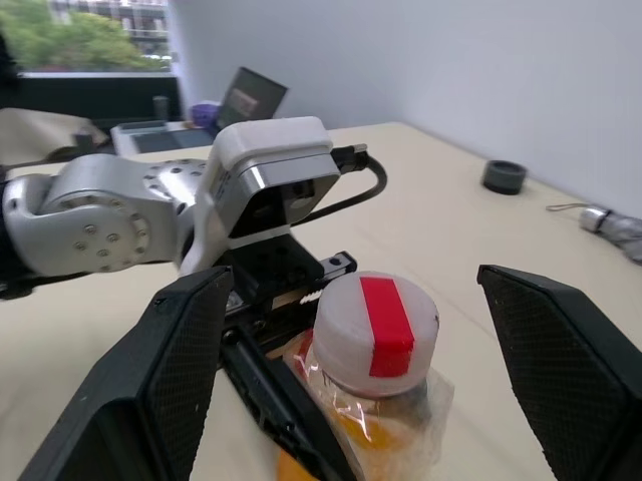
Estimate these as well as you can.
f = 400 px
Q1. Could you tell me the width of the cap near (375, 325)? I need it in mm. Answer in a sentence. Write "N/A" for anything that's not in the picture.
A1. It measures about 36 millimetres.

